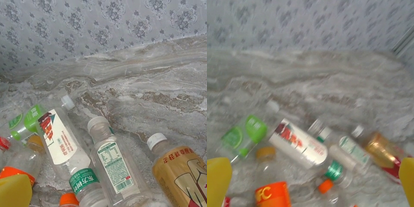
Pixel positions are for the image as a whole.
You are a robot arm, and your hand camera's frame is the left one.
Input: How far off is the amber tea bottle at pixel (x=179, y=175) from the hand's fingertips? Roughly is fine.
Output: 14 cm
Input: Give me the fingertip distance to the white-and-green label at pixel (x=115, y=168). Roughly is fine.
Output: 16 cm
